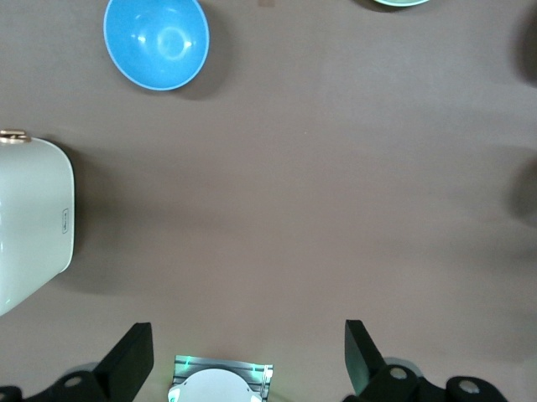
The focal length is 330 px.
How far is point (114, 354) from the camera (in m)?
0.120
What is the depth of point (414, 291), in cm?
60.7
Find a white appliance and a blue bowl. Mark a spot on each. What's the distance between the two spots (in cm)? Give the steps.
White appliance: at (36, 171), depth ≈ 43.6 cm
Blue bowl: at (155, 38), depth ≈ 45.8 cm
Offset across the image ≈ 24.6 cm
Depth offset = 45.8 − 43.6 = 2.2 cm
Total distance = √(offset across the image² + depth offset²) = √(24.6² + 2.2²) = 24.7 cm
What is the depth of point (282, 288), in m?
0.599
